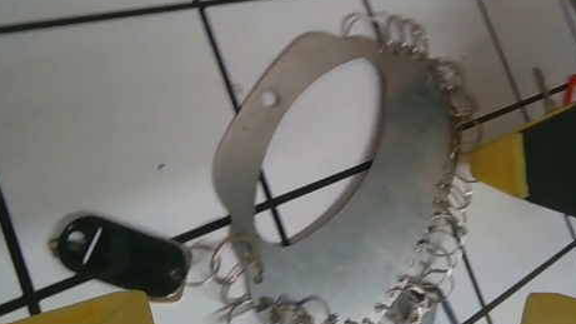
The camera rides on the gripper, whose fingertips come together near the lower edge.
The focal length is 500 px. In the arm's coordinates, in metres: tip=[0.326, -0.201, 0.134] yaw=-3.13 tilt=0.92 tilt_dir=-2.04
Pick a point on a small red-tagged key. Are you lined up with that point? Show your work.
Small red-tagged key: at (572, 89)
Spot straight below the gripper: (173, 306)
Gap right in the image ≈ 0.277 m
Gap up in the image ≈ 0.151 m
Image right, in the arm's axes = (cos(yaw), sin(yaw)) = (cos(-3.13), sin(-3.13)) = (-1.000, -0.012)
Image up, in the arm's axes = (-sin(yaw), cos(yaw)) = (0.012, -1.000)
Move = gap right × image right + gap up × image up = 0.277 × (-1.000, -0.012) + 0.151 × (0.012, -1.000) = (-0.275, -0.154) m
Target = tip + move = (0.326, -0.201) + (-0.275, -0.154) = (0.051, -0.355) m
Length of the move = √((-0.275)² + (-0.154)²) = 0.315 m
Lined up (within 0.02 m)? 0.315 ≥ 0.02, so no
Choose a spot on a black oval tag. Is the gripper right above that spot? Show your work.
Black oval tag: at (119, 255)
Spot straight below the gripper: (173, 306)
Gap right in the image ≈ -0.023 m
Gap up in the image ≈ 0.018 m
Image right, in the arm's axes = (cos(yaw), sin(yaw)) = (cos(-3.13), sin(-3.13)) = (-1.000, -0.012)
Image up, in the arm's axes = (-sin(yaw), cos(yaw)) = (0.012, -1.000)
Move = gap right × image right + gap up × image up = -0.023 × (-1.000, -0.012) + 0.018 × (0.012, -1.000) = (0.023, -0.018) m
Target = tip + move = (0.326, -0.201) + (0.023, -0.018) = (0.349, -0.219) m
Length of the move = √(0.023² + (-0.018)²) = 0.029 m
Lined up (within 0.02 m)? 0.029 ≥ 0.02, so no
